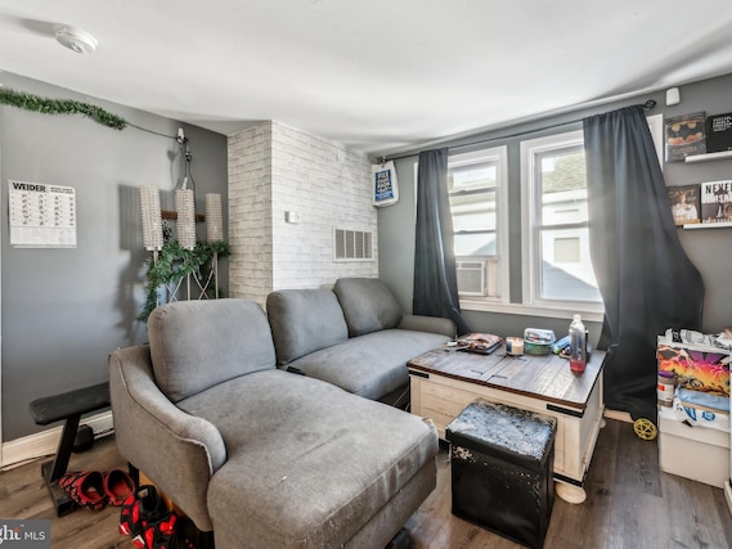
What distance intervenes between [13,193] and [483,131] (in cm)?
352

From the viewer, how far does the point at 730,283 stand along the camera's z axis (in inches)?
81.8

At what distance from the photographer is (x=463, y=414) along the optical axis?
1.65 meters

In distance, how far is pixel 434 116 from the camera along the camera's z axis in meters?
2.72

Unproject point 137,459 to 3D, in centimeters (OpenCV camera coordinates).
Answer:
(-104, 85, 150)

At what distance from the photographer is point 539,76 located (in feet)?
6.90

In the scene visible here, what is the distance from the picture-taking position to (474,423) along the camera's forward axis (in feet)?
5.10

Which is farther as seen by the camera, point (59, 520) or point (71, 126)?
point (71, 126)

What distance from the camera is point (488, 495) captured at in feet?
4.71

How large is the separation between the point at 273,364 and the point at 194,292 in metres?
1.29

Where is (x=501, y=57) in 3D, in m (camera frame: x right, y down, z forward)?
(0.80, -1.29, 1.90)

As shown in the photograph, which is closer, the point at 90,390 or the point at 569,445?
the point at 569,445

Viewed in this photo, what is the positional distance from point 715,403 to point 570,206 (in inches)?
63.3

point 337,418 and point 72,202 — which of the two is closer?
point 337,418

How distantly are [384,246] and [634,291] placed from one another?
92.7 inches

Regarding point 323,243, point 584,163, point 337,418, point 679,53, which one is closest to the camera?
point 337,418

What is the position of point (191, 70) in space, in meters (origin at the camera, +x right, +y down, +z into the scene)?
(-1.07, -1.26, 2.01)

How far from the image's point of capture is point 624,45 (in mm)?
1785

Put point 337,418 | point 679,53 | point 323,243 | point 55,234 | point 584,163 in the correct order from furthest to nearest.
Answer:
point 323,243 → point 584,163 → point 55,234 → point 679,53 → point 337,418

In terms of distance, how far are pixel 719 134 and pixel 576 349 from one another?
67.0 inches

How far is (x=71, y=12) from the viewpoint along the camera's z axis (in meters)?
1.52

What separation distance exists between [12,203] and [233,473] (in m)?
2.25

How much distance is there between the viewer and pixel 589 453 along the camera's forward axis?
186 centimetres
